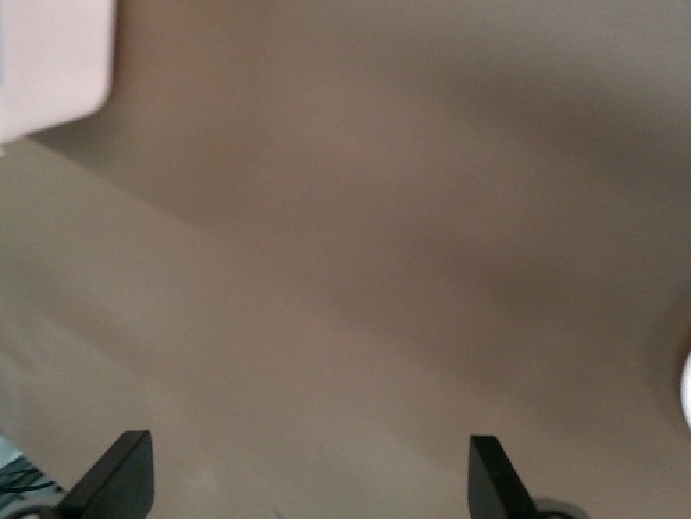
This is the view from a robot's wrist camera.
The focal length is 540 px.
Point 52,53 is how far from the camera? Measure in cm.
39.4 cm

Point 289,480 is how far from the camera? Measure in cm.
61.4 cm

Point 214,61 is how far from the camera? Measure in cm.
44.9 cm

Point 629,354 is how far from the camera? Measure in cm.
39.8 cm

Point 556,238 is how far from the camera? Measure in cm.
38.8 cm

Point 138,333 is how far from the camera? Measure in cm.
62.7 cm

